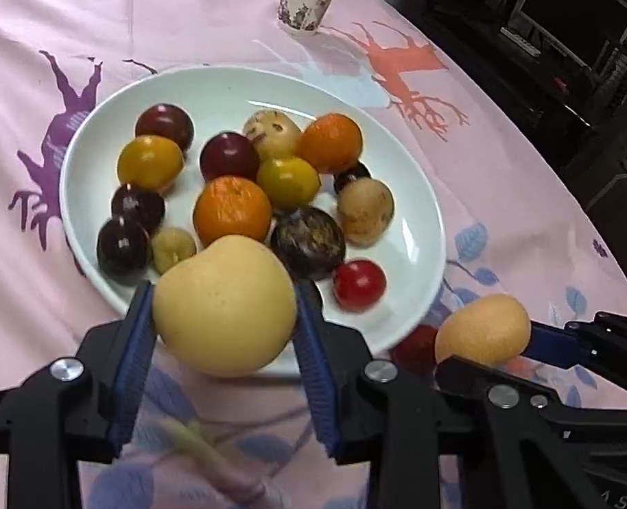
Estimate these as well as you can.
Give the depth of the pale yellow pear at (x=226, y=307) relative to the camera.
0.099 m

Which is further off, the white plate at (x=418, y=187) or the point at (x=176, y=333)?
The white plate at (x=418, y=187)

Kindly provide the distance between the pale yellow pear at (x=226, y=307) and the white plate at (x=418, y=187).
0.244 m

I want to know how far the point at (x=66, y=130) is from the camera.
0.268 m

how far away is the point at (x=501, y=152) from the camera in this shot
0.420 m

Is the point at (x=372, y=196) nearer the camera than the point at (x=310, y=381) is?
Nope

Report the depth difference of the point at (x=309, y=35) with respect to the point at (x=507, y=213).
0.100 m

